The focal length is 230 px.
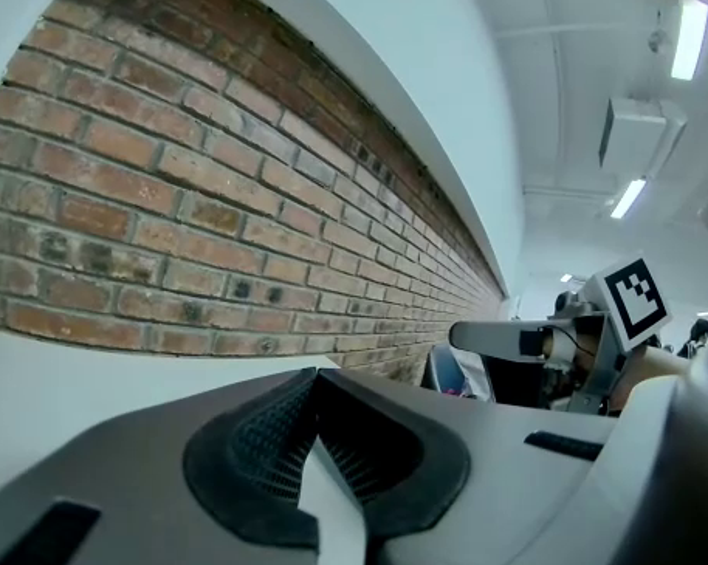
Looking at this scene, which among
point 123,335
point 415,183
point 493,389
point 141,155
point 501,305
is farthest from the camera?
point 501,305

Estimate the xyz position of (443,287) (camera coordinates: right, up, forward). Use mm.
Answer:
(515, -30, 1336)

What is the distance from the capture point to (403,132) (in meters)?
0.608

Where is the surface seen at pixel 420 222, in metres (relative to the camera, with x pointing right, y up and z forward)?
(0.274, 0.242, 0.933)

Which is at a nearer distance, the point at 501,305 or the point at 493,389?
the point at 493,389

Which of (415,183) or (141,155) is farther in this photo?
(415,183)

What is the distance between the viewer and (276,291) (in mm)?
492

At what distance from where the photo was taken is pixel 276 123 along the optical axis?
0.388 m

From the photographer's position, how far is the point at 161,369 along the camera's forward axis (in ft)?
0.987

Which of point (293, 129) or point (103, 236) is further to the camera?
point (293, 129)

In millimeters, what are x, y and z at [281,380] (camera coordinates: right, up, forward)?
(-30, -43, 95)

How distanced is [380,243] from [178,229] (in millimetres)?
574

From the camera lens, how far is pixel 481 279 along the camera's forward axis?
7.212 feet

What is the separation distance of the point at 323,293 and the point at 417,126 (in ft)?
1.713

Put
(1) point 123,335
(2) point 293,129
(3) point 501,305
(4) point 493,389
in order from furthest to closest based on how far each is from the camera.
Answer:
1. (3) point 501,305
2. (2) point 293,129
3. (1) point 123,335
4. (4) point 493,389

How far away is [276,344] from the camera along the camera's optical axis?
529 millimetres

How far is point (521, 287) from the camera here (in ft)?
16.109

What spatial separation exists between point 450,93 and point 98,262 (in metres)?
0.986

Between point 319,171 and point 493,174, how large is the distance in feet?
3.929

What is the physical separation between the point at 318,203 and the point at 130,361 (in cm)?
49.1

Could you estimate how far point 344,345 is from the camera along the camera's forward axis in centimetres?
73.9

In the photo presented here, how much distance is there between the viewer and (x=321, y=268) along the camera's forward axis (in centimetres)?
57.9

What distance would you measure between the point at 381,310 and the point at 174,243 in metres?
0.691
